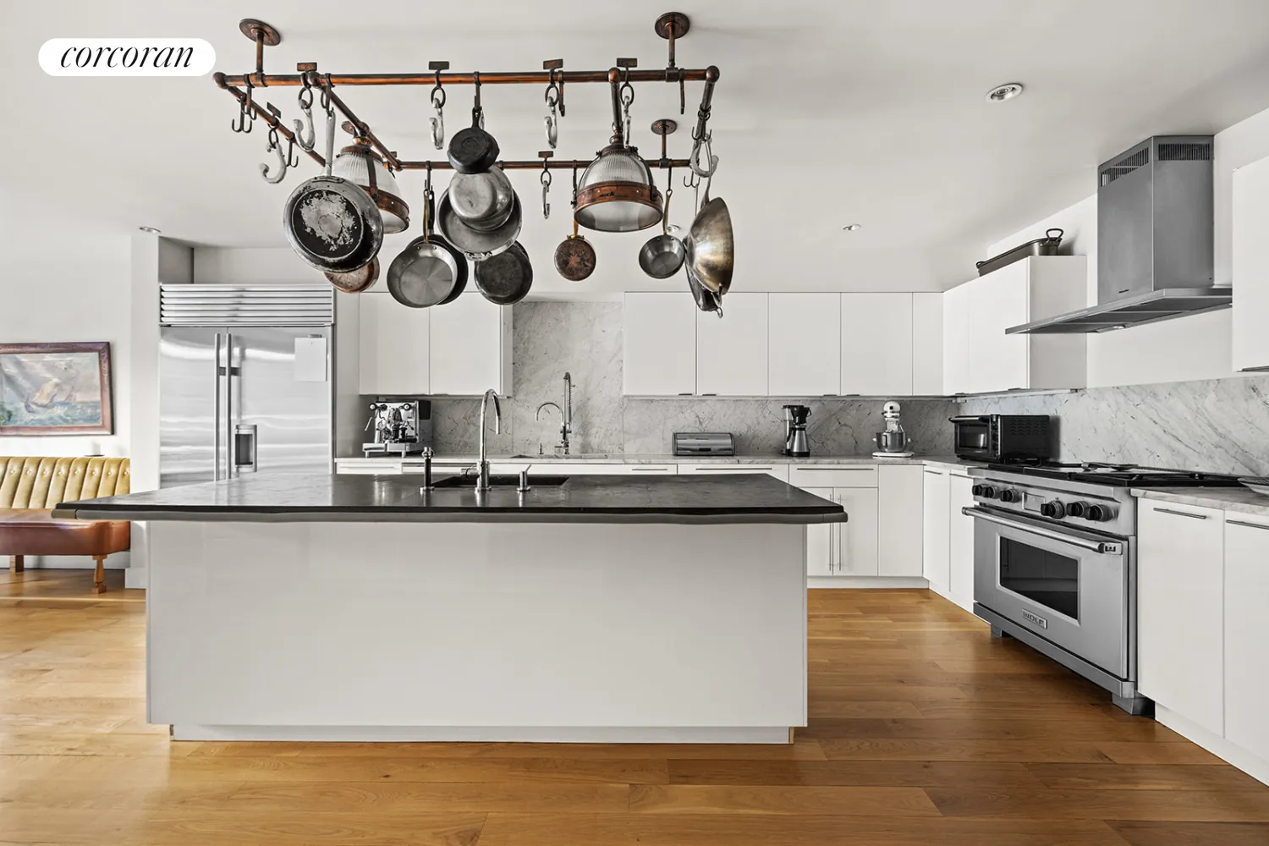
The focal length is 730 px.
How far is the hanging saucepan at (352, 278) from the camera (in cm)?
301.6
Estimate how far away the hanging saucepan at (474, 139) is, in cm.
212.3
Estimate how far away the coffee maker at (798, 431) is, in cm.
558.6
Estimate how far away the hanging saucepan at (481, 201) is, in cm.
240.0
